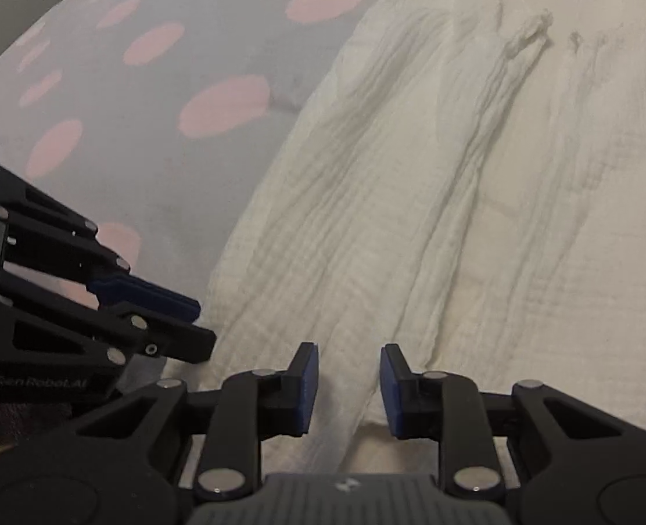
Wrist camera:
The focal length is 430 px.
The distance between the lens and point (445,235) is 8 inches.
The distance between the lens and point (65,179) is 12 inches.
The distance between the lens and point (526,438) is 3 inches.
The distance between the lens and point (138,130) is 12 inches.
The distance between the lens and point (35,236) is 7 inches.
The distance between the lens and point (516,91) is 10 inches.
